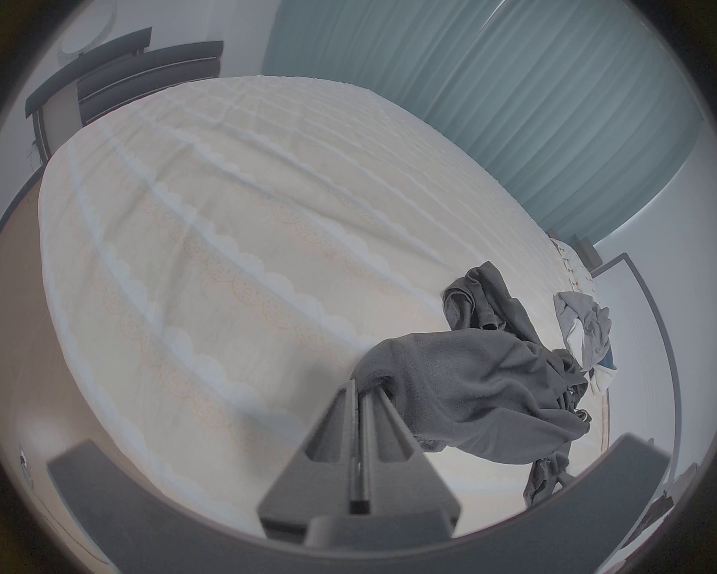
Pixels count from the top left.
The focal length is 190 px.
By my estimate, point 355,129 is 13.7 inches from the camera.
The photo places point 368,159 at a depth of 11.5 inches.
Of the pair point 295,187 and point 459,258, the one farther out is point 459,258.
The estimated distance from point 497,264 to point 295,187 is 13.9 inches.
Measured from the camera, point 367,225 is 8.1 inches away.
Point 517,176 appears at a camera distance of 39.6 inches.
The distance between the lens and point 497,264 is 12.1 inches.
